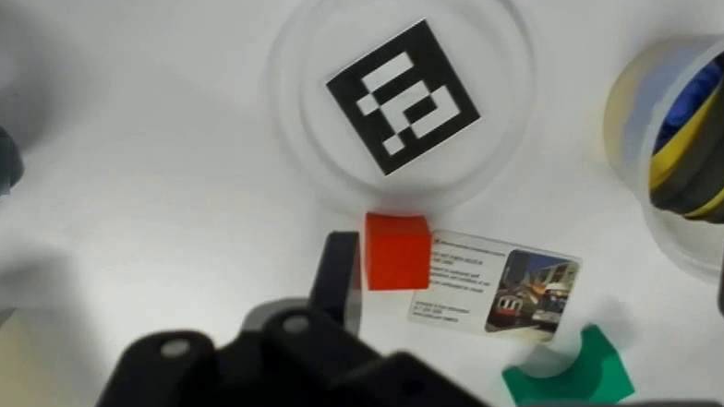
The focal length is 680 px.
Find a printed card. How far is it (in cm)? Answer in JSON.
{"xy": [459, 281], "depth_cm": 35.9}
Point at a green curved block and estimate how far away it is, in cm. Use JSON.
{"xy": [582, 379], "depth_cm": 37.0}
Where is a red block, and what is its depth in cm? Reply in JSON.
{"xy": [398, 253], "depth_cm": 31.7}
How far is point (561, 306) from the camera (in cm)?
37.2
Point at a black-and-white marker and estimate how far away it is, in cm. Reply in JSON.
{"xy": [402, 96], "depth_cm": 32.4}
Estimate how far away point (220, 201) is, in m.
0.330
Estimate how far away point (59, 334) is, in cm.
34.1
